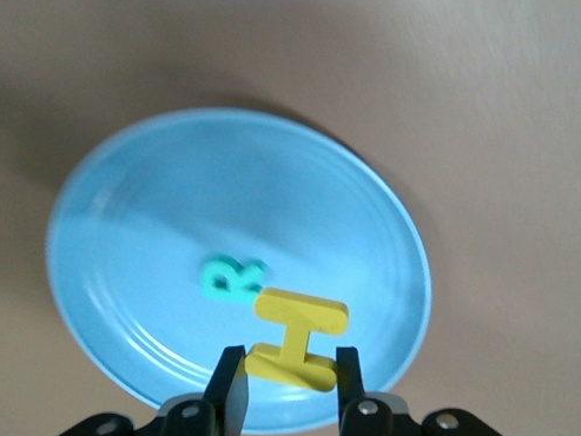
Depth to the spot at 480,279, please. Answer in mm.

245mm from the camera.

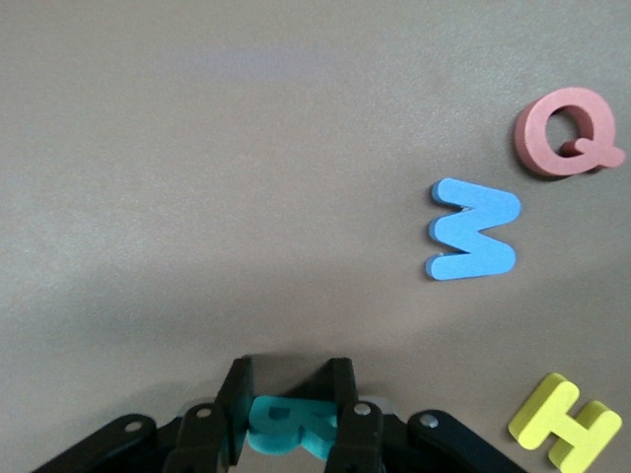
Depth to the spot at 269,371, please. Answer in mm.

156mm from the camera.

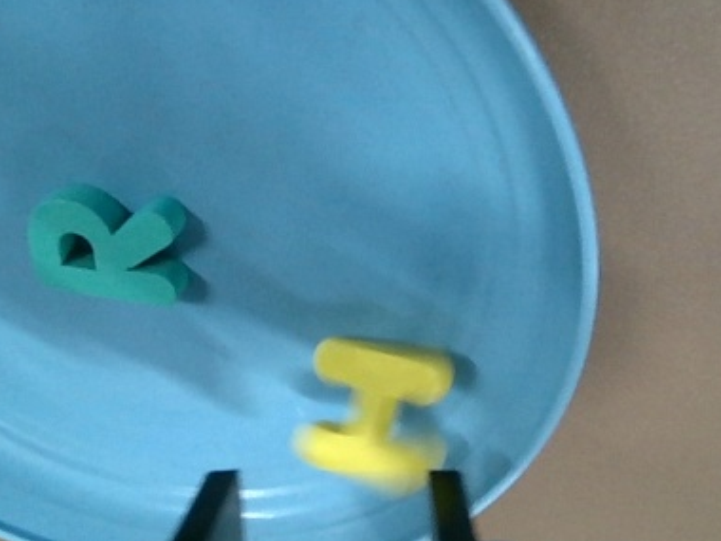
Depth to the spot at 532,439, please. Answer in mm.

155mm from the camera.

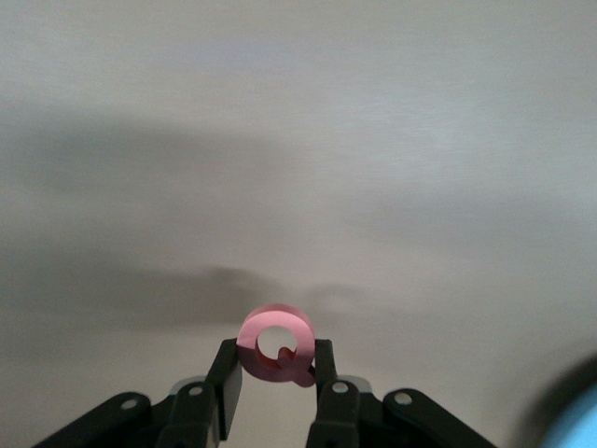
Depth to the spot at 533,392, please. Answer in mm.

249mm from the camera.

